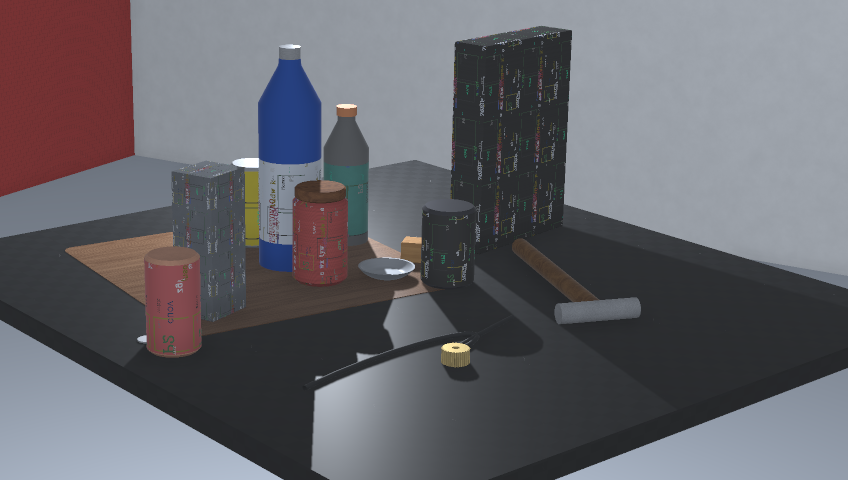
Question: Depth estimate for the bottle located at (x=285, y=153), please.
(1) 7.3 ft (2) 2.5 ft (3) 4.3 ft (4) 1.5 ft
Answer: (1)

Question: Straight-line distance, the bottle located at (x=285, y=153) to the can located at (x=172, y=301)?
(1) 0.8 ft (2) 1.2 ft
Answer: (2)

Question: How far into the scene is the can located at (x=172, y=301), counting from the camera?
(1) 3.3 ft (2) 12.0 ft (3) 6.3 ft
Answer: (3)

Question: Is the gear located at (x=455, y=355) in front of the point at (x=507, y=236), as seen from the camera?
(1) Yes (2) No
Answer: (1)

